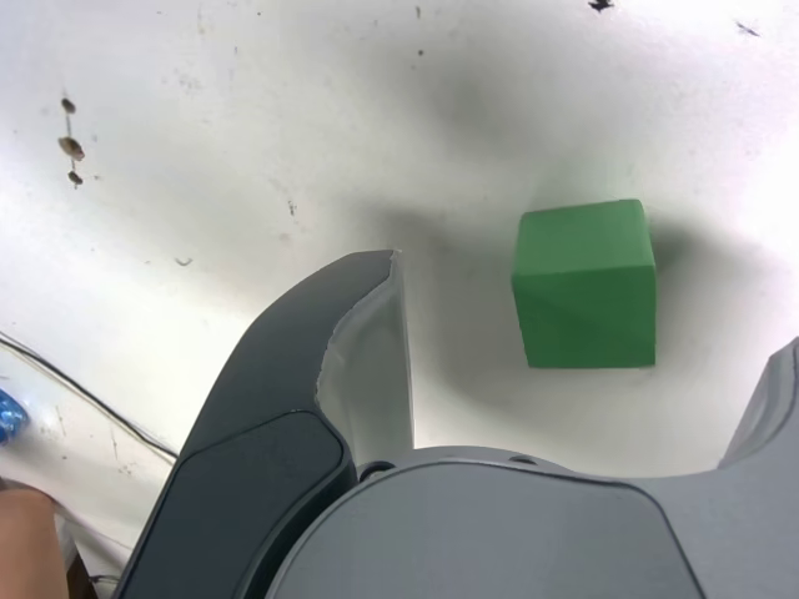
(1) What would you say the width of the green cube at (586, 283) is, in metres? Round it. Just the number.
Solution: 0.04
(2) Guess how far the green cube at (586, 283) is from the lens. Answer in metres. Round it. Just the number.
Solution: 0.14
